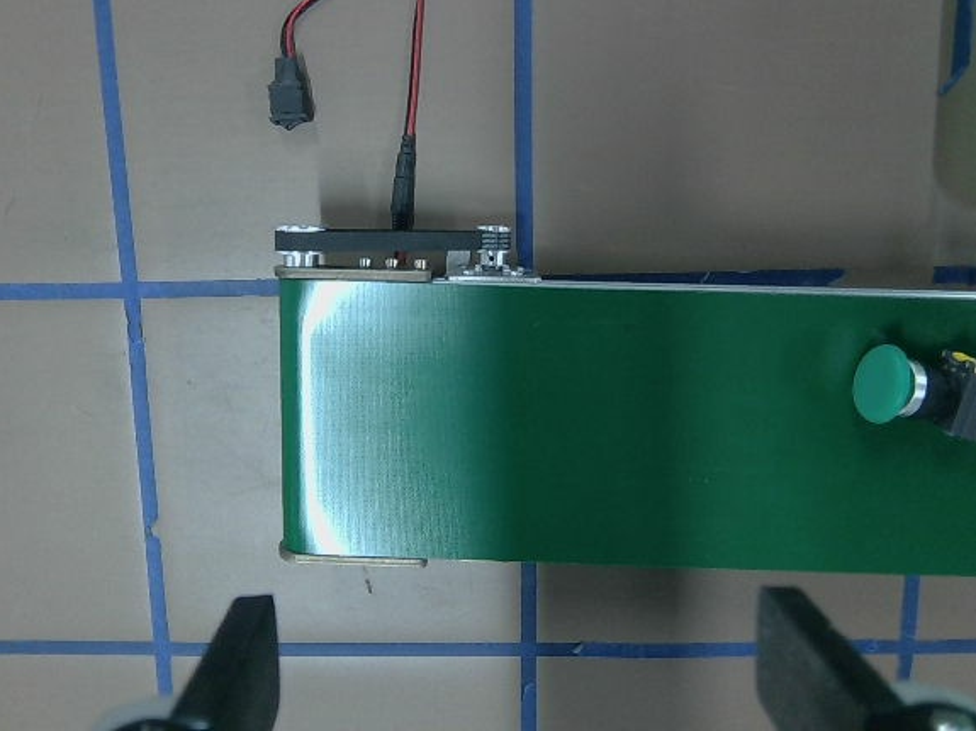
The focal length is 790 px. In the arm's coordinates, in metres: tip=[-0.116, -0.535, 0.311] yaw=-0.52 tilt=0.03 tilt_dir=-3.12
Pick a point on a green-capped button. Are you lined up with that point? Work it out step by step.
Green-capped button: at (883, 382)
Spot straight below the gripper: (490, 375)
Gap right in the image: about 0.191 m
Gap up in the image: about -0.004 m
Image right, in the arm's axes = (cos(yaw), sin(yaw)) = (cos(-0.52), sin(-0.52)) = (0.868, -0.497)
Image up, in the arm's axes = (-sin(yaw), cos(yaw)) = (0.497, 0.868)
Move = gap right * image right + gap up * image up = 0.191 * (0.868, -0.497) + (-0.004) * (0.497, 0.868) = (0.164, -0.098) m
New position = tip + move = (-0.116, -0.535) + (0.164, -0.098) = (0.048, -0.633) m
Distance to move = sqrt(0.164^2 + (-0.098)^2) = 0.191 m
Lined up (within 0.02 m)? 0.191 >= 0.02, so no
